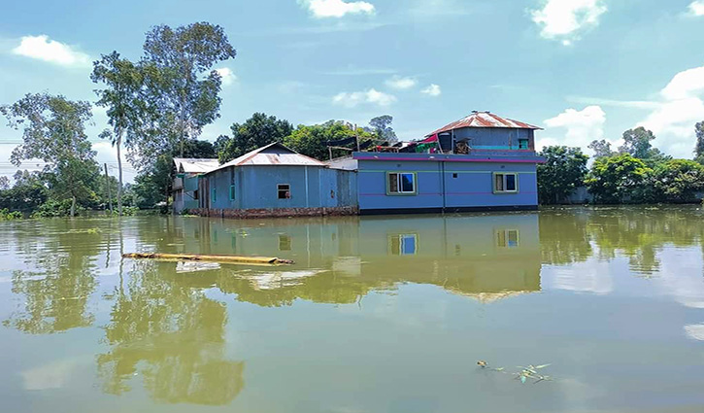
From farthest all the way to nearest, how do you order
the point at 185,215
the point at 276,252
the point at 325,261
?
the point at 185,215 → the point at 276,252 → the point at 325,261

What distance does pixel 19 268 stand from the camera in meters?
7.37

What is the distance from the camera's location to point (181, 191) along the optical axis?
115 ft

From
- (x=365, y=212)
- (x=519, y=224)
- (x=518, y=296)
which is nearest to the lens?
(x=518, y=296)

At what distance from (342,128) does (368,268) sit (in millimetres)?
29654

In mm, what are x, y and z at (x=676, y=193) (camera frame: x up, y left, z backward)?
(849, -21805, -32219)

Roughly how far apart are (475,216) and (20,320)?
19061 mm

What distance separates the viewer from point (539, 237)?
34.9 feet

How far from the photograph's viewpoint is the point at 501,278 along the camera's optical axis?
5652mm

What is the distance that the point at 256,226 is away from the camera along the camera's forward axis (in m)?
16.2

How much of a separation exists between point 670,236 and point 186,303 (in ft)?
33.4

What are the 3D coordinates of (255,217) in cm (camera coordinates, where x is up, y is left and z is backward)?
(-48, 431, -2150)

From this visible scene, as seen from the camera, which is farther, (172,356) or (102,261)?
(102,261)

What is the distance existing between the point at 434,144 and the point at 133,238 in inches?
694

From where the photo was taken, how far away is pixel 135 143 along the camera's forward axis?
34156 millimetres

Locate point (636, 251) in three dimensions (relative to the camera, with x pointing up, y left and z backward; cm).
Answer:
(-74, -470, -791)

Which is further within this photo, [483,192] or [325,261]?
[483,192]

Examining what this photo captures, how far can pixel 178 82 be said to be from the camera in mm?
35969

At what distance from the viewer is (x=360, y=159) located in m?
22.9

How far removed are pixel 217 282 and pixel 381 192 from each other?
1791 centimetres

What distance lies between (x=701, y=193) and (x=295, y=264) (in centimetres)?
3523

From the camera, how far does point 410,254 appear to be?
796 cm

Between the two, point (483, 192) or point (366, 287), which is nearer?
point (366, 287)
